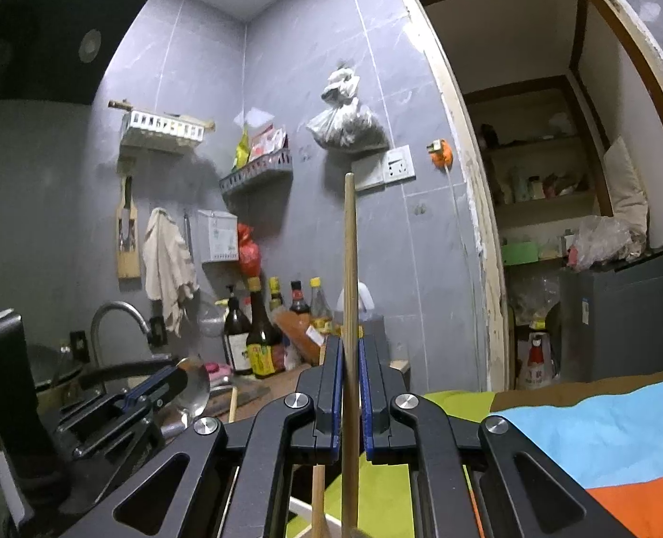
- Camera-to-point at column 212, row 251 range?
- around 0.823 m
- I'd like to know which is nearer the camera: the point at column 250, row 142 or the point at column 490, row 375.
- the point at column 490, row 375
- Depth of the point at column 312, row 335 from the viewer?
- around 0.708 m
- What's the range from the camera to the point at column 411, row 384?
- around 0.717 m
